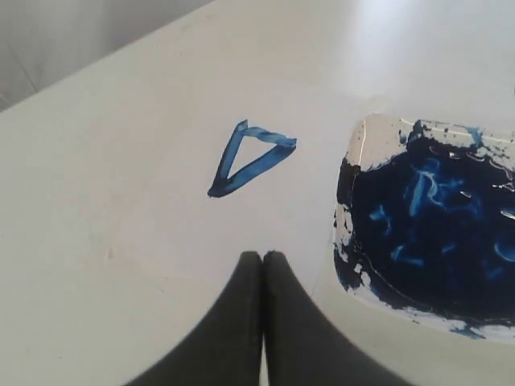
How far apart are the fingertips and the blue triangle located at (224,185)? 0.337 m
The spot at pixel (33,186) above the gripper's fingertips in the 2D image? yes
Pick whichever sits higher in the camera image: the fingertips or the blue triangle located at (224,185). the blue triangle located at (224,185)
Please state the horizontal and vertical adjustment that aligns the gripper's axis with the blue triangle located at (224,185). left: 0.038 m, down: 0.098 m
